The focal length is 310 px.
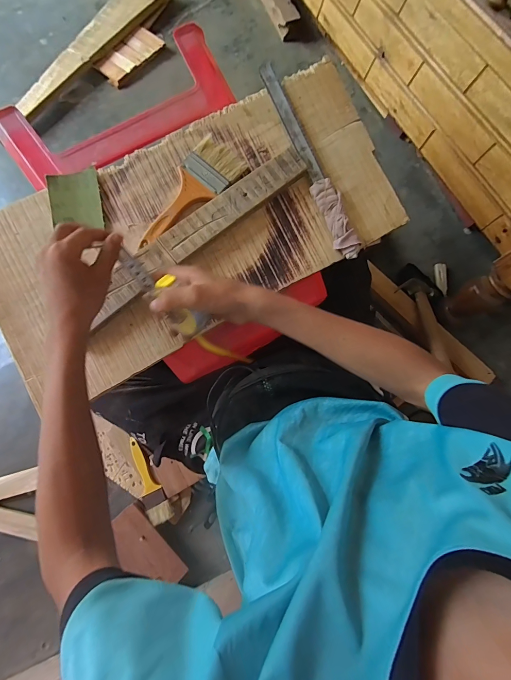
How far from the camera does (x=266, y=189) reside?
1.410 feet

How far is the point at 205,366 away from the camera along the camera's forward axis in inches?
17.58

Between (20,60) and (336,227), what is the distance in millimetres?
1149

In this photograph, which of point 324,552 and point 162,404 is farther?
point 162,404

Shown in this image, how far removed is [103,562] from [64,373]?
0.542ft

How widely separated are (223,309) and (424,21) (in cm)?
64.3

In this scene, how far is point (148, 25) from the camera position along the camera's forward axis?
929 mm

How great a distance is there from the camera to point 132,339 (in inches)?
16.57

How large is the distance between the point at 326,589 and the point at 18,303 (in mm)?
459

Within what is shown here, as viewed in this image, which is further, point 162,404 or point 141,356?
point 162,404

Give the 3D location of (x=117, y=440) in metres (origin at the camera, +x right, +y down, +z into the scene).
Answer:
(-0.291, 0.212, 0.660)

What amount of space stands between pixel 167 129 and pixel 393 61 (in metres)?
0.472

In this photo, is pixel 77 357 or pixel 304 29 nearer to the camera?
pixel 77 357

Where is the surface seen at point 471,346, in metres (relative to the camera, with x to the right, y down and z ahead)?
(0.469, 0.014, 0.682)

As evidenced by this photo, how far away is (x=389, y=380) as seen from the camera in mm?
334

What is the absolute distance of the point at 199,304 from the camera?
1.040ft

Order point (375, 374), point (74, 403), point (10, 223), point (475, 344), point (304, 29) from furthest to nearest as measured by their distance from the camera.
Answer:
point (304, 29), point (475, 344), point (10, 223), point (375, 374), point (74, 403)

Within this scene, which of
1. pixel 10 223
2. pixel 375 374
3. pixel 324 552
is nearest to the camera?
pixel 324 552

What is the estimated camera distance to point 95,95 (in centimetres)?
89.5

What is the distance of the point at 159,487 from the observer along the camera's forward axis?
2.056 feet

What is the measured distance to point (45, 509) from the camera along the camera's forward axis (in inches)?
10.18

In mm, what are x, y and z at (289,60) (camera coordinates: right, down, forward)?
(103, -842, 944)

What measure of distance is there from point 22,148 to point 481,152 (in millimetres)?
716
